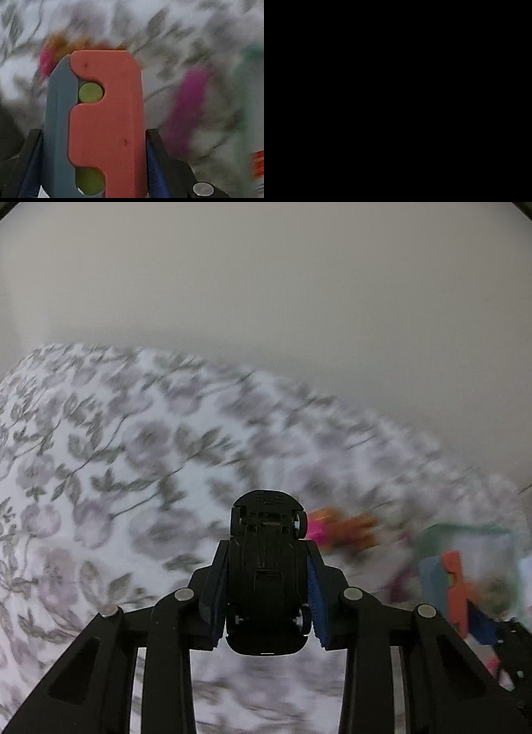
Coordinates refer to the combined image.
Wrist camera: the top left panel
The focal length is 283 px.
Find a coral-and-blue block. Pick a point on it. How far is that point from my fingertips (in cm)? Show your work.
Where the fingertips would meet: at (92, 139), depth ≈ 12.9 cm
Coral-and-blue block: at (99, 129), depth ≈ 10.8 cm
Ahead = object depth - fingertip depth = 10.8 - 12.9 = -2.1 cm
Right of the fingertips ≈ 0.3 cm
Down from the fingertips ≈ -1.0 cm
Straight-line distance = √(ahead² + right² + down²) = √((-2.1)² + 0.3² + (-1.0)²) = 2.3 cm
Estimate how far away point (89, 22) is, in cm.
28.1
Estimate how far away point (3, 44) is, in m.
0.29
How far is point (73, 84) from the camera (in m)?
0.12
